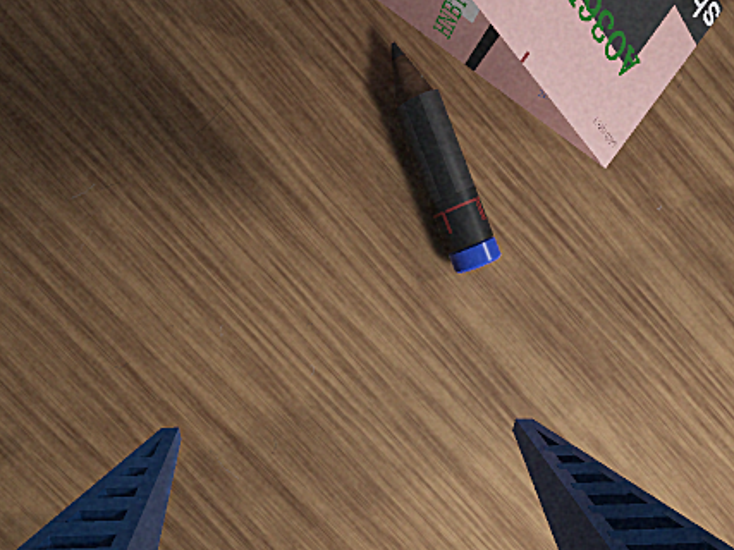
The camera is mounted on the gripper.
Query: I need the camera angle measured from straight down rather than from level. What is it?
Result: 4 degrees
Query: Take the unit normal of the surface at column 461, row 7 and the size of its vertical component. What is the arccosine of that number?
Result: 90 degrees
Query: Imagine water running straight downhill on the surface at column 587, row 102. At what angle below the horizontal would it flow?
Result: 26 degrees
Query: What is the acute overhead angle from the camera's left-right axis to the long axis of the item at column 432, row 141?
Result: 67 degrees
